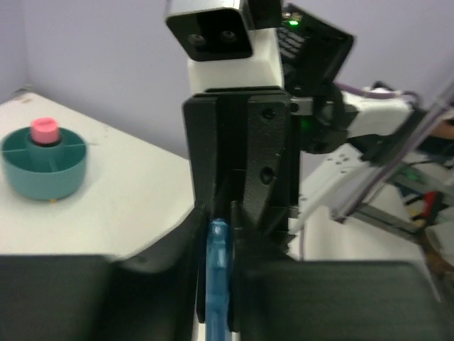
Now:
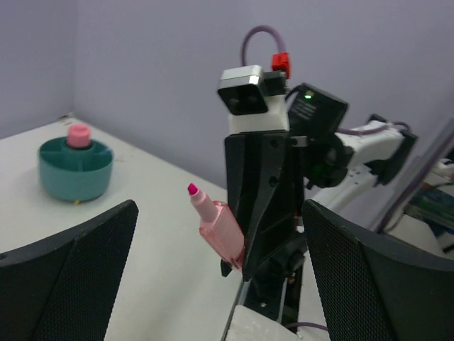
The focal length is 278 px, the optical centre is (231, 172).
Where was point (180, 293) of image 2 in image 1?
hidden
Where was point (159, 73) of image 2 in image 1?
[129, 43]
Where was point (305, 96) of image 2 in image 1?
moved
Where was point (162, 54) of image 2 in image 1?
[131, 20]
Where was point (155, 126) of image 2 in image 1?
[128, 102]
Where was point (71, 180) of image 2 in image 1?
[44, 181]
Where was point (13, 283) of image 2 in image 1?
on the gripper
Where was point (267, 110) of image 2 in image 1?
moved
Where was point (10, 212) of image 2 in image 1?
out of view
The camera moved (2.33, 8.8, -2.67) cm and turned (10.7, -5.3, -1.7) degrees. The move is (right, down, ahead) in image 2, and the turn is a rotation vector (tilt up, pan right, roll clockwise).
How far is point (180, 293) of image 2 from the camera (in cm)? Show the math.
In image 1: hidden, so can't triangulate
Depth ≈ 51.4 cm
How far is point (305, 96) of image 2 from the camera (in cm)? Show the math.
In image 1: it moved, so can't triangulate
Depth ≈ 30.3 cm
